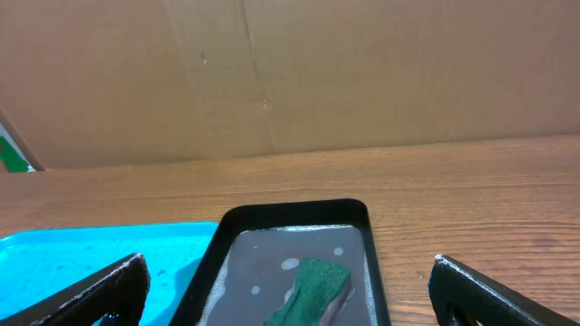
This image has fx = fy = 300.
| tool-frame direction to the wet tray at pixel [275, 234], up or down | down |
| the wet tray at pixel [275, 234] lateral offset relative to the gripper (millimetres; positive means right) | -18 |
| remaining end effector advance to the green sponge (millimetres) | 124 |
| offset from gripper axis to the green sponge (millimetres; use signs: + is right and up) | (22, -172) |
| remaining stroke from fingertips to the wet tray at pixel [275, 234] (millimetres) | 249 |
